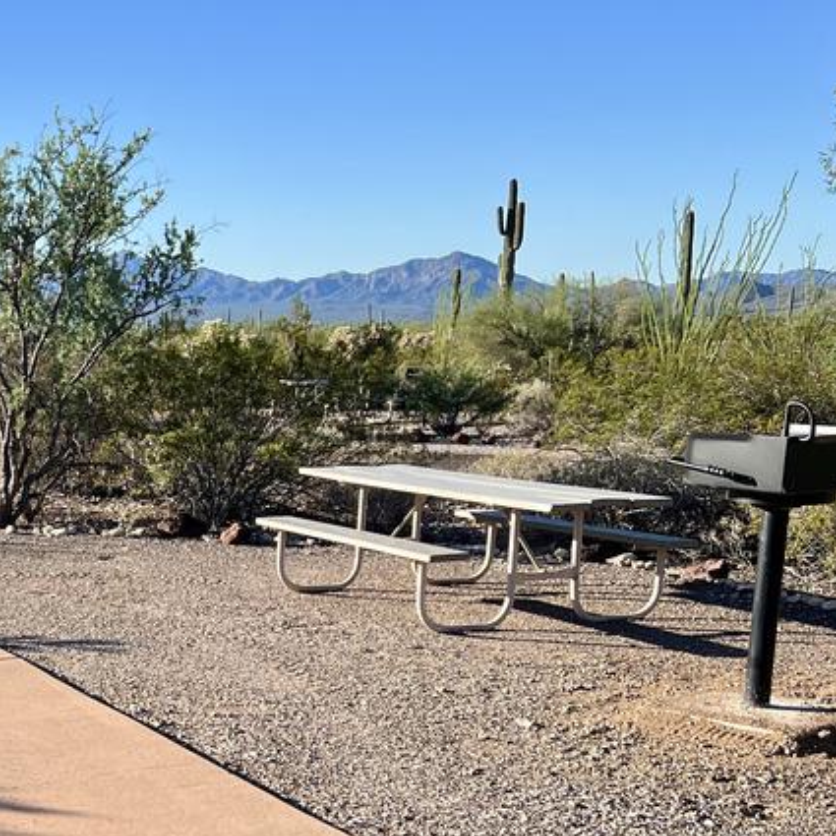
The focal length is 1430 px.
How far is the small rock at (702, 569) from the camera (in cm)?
1004.7
